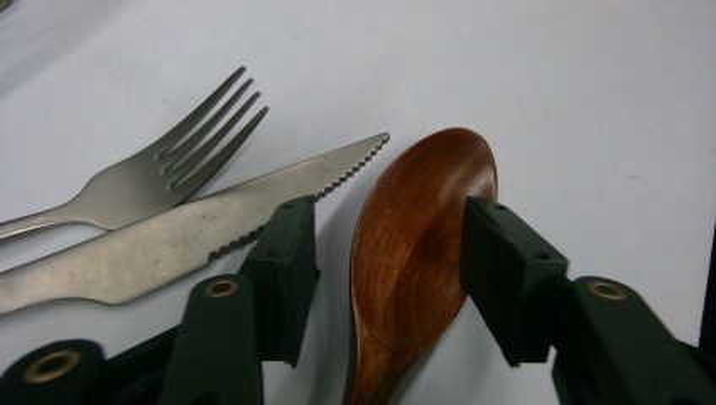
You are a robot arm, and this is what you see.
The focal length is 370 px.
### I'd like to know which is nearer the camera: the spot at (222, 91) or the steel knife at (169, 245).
steel knife at (169, 245)

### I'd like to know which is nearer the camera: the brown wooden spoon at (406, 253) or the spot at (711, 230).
brown wooden spoon at (406, 253)

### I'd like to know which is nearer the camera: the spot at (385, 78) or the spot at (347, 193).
spot at (347, 193)

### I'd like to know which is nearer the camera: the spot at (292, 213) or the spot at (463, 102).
spot at (292, 213)

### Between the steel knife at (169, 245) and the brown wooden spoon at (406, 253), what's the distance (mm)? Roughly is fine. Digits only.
67

